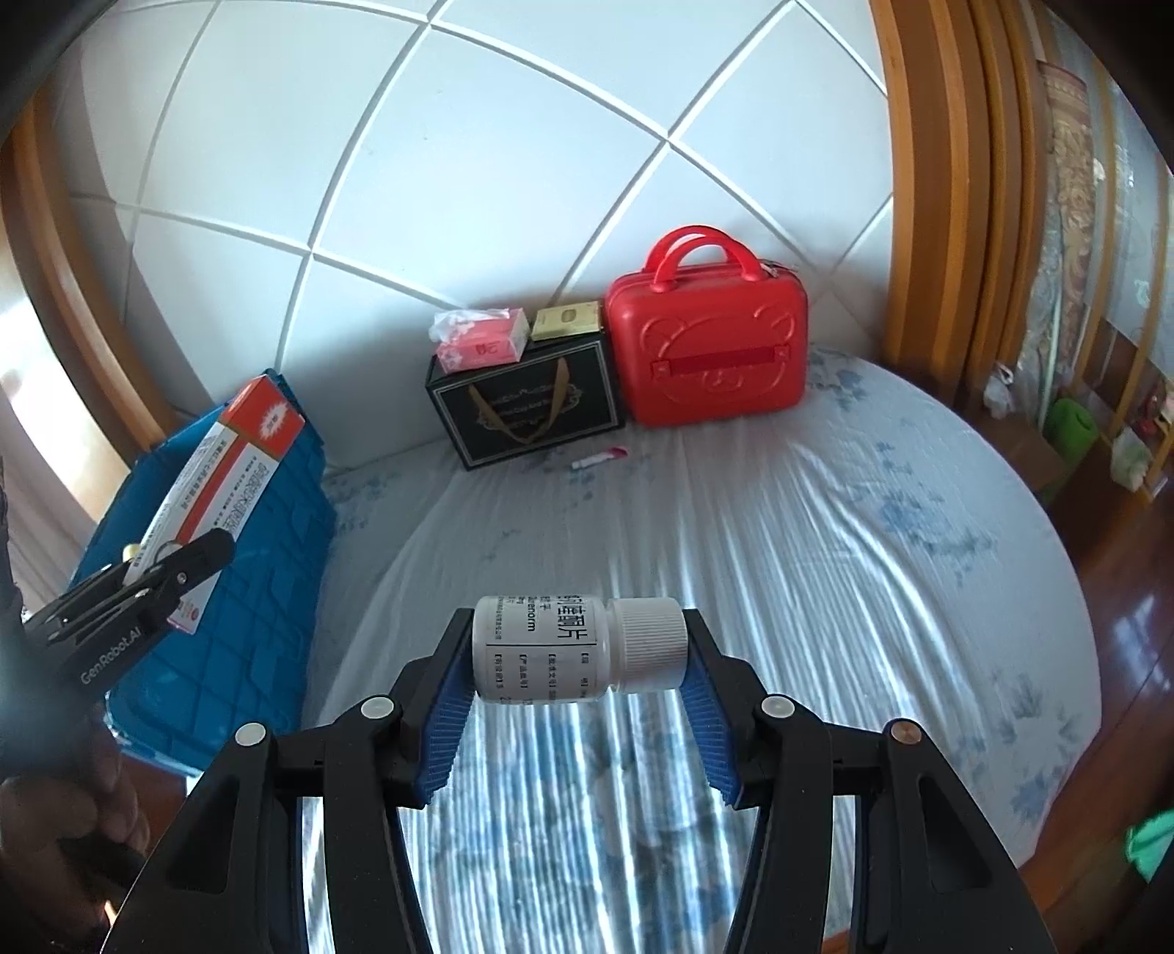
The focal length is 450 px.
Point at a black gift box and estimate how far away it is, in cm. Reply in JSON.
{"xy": [529, 412], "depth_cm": 68.8}
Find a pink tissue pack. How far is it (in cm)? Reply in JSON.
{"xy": [481, 342], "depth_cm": 58.4}
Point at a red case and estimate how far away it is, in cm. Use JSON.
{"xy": [709, 338], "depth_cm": 58.2}
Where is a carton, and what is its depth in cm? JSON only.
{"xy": [221, 485], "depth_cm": 17.0}
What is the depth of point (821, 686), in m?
0.392
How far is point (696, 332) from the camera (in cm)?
57.8
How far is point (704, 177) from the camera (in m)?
0.576
